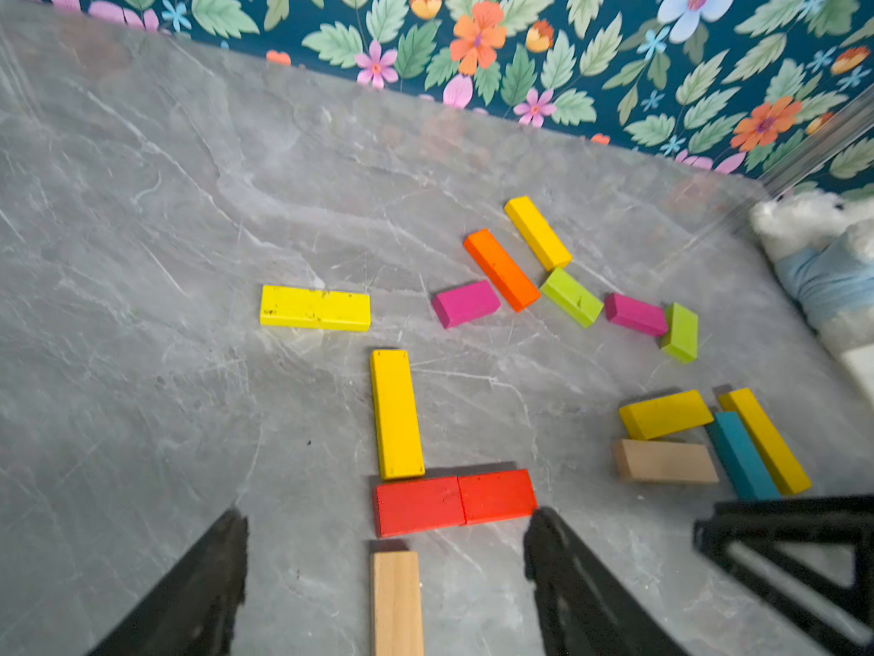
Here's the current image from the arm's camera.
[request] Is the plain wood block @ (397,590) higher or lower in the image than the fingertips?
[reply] In the image, the plain wood block @ (397,590) appears lower than the fingertips.
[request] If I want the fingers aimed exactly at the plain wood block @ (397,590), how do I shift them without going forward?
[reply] You'd go 0.1 cm to the right and 16.7 cm down.
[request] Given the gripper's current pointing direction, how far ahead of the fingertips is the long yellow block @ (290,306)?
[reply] Estimated 22.3 cm.
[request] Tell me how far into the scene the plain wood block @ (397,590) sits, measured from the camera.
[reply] That's 24.1 cm.
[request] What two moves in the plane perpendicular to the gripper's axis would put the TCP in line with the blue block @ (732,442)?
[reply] The alignment correction needed for the blue block @ (732,442) in the gripper's frame is 30.9 cm to the right and 18.4 cm down.
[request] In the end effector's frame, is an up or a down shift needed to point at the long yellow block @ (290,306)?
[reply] For pointing at the long yellow block @ (290,306), the required vertical shift in the tool frame is down.
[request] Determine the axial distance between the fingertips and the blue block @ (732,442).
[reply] 20.8 cm ahead.
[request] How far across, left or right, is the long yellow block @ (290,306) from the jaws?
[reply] Roughly 8.5 cm to the left for the long yellow block @ (290,306).
